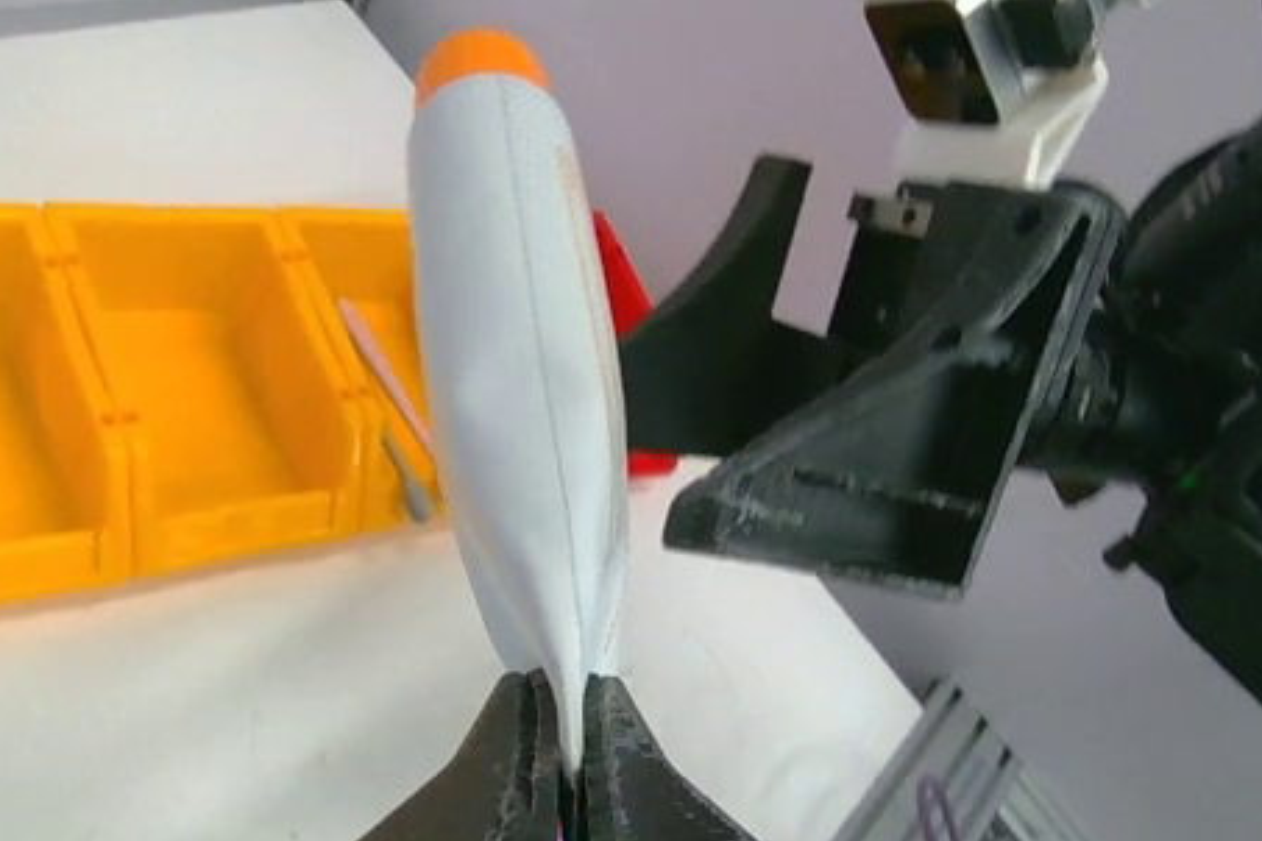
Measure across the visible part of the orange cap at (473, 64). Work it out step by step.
True size: about 2.1 cm
Endpoints: (420, 72), (533, 55)
Size in pixels = sqrt((533 - 420)^2 + (72 - 55)^2) = 114 px
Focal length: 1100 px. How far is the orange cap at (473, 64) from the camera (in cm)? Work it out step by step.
Depth = focal length * true size / size in pixels = 1100 * 2.1 / 114 = 20.3 cm
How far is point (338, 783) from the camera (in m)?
0.544
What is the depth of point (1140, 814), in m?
0.789
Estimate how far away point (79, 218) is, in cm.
52.2
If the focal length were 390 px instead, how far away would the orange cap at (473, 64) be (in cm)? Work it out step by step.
Depth = focal length * true size / size in pixels = 390 * 2.1 / 114 = 7.2 cm
